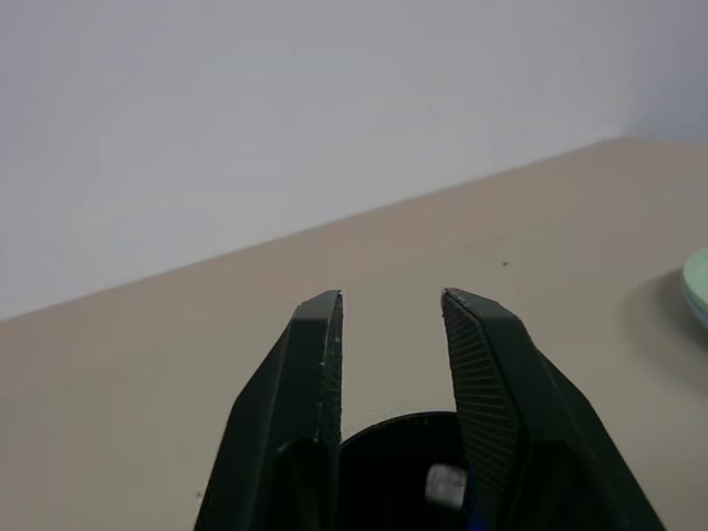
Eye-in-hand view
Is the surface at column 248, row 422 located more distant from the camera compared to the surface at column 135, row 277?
no

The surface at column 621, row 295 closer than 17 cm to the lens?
no

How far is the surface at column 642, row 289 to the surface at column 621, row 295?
About 1.9 cm apart.

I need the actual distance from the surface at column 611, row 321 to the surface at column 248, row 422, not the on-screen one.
approx 32.4 cm

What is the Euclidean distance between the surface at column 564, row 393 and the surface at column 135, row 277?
Around 61.5 cm.

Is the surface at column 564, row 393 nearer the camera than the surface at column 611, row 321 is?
yes

